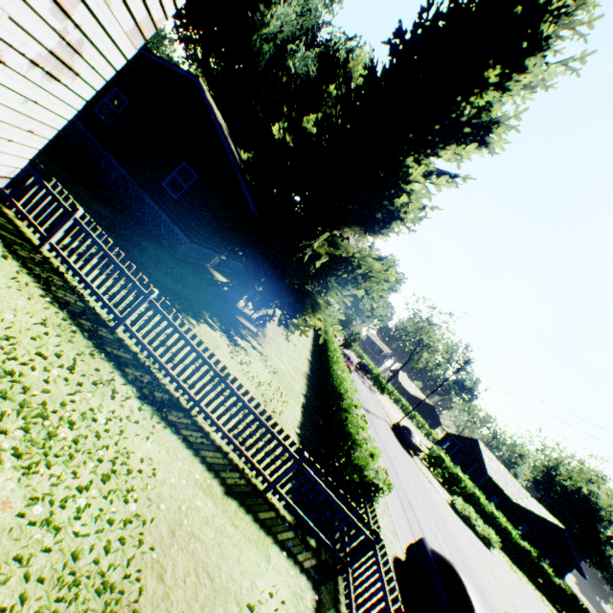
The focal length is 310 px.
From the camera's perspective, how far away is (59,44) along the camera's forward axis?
389cm

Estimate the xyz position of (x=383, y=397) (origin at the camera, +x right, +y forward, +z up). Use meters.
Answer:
(14.45, 57.44, -17.14)

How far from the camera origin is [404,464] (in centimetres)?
2370

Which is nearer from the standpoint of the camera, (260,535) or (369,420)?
(260,535)

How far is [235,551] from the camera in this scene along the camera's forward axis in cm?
511

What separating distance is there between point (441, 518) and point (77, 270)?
23660mm

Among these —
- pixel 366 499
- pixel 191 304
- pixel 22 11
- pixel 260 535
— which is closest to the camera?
pixel 22 11

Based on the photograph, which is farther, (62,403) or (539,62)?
(539,62)

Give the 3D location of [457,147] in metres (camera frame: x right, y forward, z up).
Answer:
(7.08, 14.38, 7.44)

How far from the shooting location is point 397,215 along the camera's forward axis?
1501cm

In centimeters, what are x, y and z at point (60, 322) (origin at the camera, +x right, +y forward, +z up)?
(-456, 568, -29)

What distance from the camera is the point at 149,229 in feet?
50.0

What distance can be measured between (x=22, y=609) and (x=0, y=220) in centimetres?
714

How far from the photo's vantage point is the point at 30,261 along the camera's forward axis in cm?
634

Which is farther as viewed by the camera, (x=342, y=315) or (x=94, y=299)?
(x=342, y=315)

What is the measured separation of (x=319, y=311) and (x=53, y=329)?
14.0 meters

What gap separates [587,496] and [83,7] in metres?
83.5

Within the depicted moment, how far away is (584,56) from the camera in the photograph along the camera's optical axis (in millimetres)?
15234

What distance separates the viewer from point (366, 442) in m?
11.1

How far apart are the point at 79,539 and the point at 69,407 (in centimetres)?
181

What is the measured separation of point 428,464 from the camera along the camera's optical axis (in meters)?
33.3

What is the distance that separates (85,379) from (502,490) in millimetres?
50509

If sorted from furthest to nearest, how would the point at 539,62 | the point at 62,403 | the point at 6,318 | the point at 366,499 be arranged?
the point at 539,62, the point at 366,499, the point at 6,318, the point at 62,403
